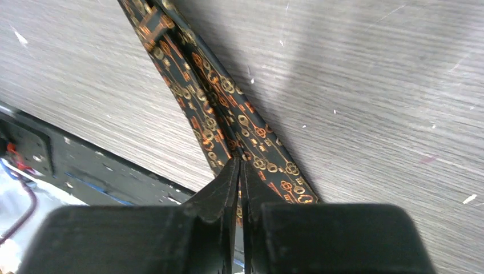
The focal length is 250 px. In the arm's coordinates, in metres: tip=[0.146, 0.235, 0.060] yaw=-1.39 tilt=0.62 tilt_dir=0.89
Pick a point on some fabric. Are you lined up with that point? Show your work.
Fabric: pixel (234, 134)
Going straight down, the gripper lands at: (263, 138)
Gap right in the picture ≈ -0.025 m
Gap up in the picture ≈ -0.002 m
Picture right, in the arm's axes = (cos(yaw), sin(yaw)) = (cos(-1.39), sin(-1.39)) = (0.180, -0.984)
Picture up, in the arm's axes = (-sin(yaw), cos(yaw)) = (0.984, 0.180)
Move = gap right · picture right + gap up · picture up = -0.025 · (0.180, -0.984) + (-0.002) · (0.984, 0.180) = (-0.006, 0.024) m
Target = tip + move = (0.146, 0.235) + (-0.006, 0.024) = (0.140, 0.259) m
Length of the move = √((-0.006)² + 0.024²) = 0.025 m
Lined up (within 0.02 m)? 0.025 ≥ 0.02, so no
